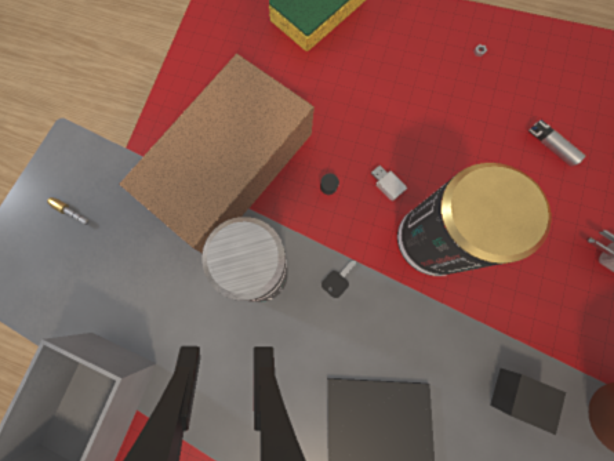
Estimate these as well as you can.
Q1. Distance from camera to the plug at 388,182: does it exceed 70 cm?
A1. Nope

Q2. Quick one: depth of the bin at 64,425?
A2. 33.7 cm

Q3. Range to the cap at 329,184?
A3. 37.6 cm

Q4. How far into the scene is the can at 246,260, counting from the camera?
A4. 24.1 cm

Q5. what depth is the box at 221,152 at
A5. 33.2 cm

Q6. Tell me how far into the scene the tile at 381,438 sits, measured from the camera.
A6. 34.7 cm

Q7. what is distance of pixel 301,127 to the camera
A7. 35.3 cm

